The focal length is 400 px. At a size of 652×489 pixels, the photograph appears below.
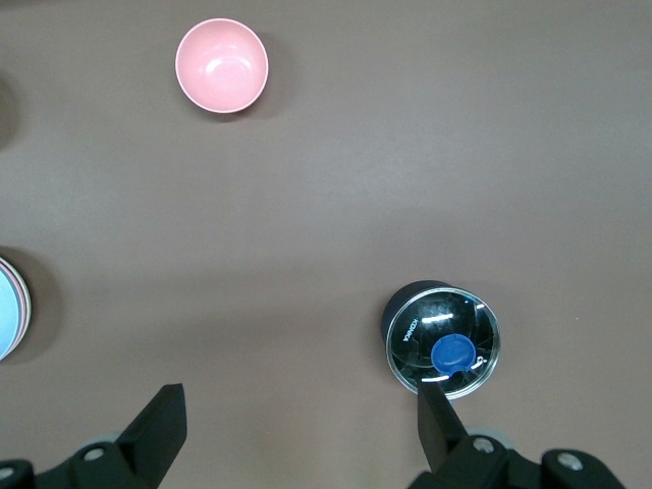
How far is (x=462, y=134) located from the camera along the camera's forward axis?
0.644 m

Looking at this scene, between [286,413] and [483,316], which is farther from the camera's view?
[286,413]

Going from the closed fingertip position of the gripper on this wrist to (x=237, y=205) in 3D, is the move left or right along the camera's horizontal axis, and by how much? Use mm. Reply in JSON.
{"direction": "left", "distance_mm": 138}

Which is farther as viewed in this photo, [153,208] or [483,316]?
[153,208]

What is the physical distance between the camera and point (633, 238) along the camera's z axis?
2.174 feet

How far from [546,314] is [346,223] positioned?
1.238ft

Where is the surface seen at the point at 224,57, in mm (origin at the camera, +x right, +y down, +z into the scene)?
(-164, -298, 619)

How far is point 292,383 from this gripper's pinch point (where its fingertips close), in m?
0.543

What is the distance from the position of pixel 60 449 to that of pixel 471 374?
70.6 centimetres

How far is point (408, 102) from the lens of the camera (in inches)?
25.16

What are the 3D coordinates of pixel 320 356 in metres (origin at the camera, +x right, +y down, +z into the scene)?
(-0.014, 0.187, 0.672)

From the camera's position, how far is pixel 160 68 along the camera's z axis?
24.72 inches

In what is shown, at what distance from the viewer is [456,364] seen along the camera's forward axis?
1.805 feet

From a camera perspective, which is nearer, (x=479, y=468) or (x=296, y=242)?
(x=479, y=468)

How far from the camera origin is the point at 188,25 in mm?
623

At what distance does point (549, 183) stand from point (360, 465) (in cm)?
58.3

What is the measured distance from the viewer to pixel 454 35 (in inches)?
24.85

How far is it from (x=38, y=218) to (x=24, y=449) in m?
0.402

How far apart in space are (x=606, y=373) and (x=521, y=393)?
6.06 inches

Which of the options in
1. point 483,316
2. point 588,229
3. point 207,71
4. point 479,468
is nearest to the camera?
point 479,468

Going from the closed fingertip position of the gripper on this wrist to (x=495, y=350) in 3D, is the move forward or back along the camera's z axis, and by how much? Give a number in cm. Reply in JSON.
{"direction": "forward", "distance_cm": 42.4}

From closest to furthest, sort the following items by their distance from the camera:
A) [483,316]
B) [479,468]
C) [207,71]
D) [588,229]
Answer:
1. [479,468]
2. [483,316]
3. [207,71]
4. [588,229]

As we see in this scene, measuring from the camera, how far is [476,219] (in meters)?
0.656

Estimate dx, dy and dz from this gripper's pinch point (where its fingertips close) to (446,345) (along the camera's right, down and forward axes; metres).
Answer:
(0.175, 0.079, 0.382)

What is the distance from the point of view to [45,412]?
672 millimetres

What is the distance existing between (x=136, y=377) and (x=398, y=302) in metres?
0.463

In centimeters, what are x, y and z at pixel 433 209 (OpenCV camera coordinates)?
(17.4, -6.1, 65.4)
